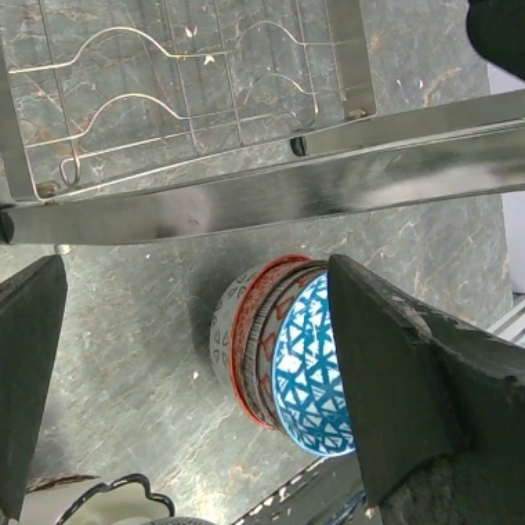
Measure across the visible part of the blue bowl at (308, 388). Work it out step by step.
Real size ≈ 9.3 cm
Edge pixels: (295, 302), (319, 455)
Size in the image = √((319 − 295)² + (455 − 302)²) = 155 px
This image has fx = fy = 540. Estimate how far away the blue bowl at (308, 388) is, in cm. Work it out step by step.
Depth = focal length × real size ÷ size in the image = 540 × 9.3 ÷ 155 = 32.4 cm
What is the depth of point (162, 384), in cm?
36.9
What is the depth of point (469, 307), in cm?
66.5
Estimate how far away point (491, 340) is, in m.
0.088
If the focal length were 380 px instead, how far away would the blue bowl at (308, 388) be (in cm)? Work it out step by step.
Depth = focal length × real size ÷ size in the image = 380 × 9.3 ÷ 155 = 22.8 cm
